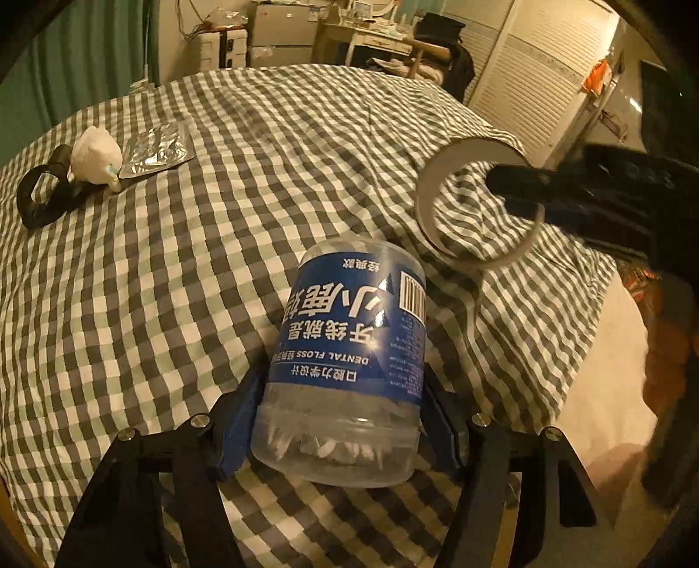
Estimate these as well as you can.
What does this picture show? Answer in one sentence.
A clear plastic container with a blue label is between the jaws of a gripper above a bed with a checkered cover.
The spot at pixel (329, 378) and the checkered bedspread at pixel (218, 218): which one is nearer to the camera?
the spot at pixel (329, 378)
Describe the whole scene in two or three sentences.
The view looks across a bed with a dark and white checkered cover in a bedroom, with a labelled plastic container held by a gripper in front. A small pale plush-like object, a black looped item and a silver foil pack lie on the left, and another dark gripper with a ring-shaped object near it is on the right. A green curtain, a desk and white louvered doors are in the background.
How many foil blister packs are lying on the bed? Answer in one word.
One
